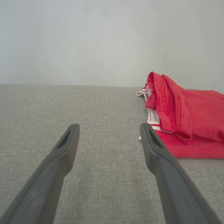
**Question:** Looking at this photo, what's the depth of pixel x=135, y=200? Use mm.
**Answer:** 127 millimeters

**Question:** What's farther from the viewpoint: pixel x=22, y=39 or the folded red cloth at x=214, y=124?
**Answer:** pixel x=22, y=39

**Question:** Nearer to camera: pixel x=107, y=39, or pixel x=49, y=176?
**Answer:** pixel x=49, y=176

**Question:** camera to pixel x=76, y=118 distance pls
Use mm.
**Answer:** 222 millimeters

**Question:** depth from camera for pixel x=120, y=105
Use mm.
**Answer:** 266 millimeters

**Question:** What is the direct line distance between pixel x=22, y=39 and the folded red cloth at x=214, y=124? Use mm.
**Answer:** 522 millimeters

